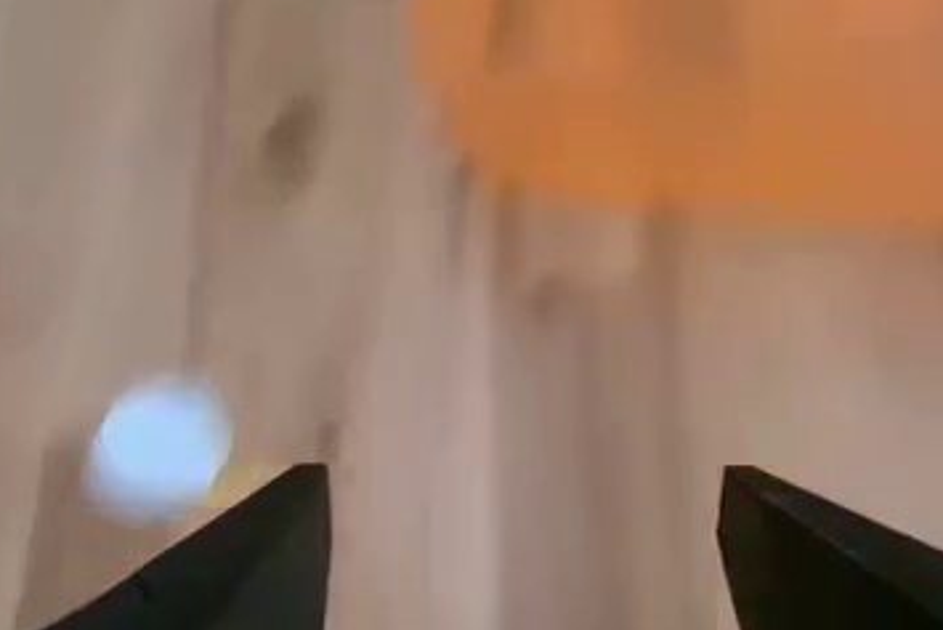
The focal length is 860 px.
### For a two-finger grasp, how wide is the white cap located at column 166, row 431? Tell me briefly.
41 millimetres or so.

